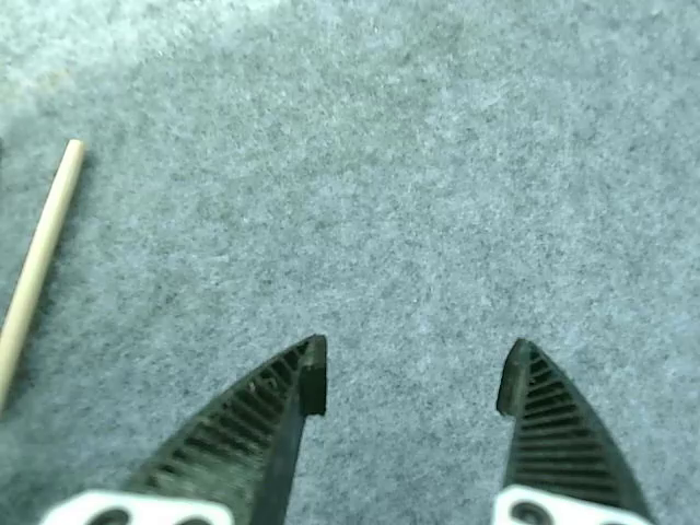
- pixel column 315, row 65 camera distance: 17 cm.
- range pixel column 315, row 65 to pixel column 628, row 397: 15 cm.
- distance camera to pixel column 212, row 108: 16 cm.
- depth reading for pixel column 207, row 45: 16 cm.
- camera proximity pixel column 54, row 281 vs pixel column 374, row 60: Pixel column 54, row 281.
- range pixel column 207, row 45 to pixel column 212, row 108: 2 cm.
- pixel column 628, row 397 range from camera: 16 cm.
- depth at pixel column 243, row 347: 14 cm.
